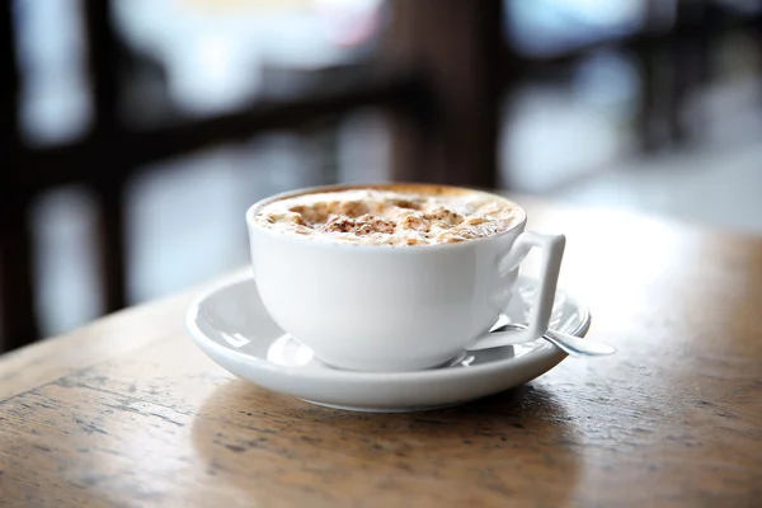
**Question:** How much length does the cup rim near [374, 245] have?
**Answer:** 0.105 metres

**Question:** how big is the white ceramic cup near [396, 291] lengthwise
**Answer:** 0.105 metres

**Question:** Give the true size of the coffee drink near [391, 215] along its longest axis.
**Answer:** 0.102 metres

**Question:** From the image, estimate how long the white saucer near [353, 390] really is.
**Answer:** 0.128 metres

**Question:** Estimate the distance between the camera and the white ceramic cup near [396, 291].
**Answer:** 0.505 metres

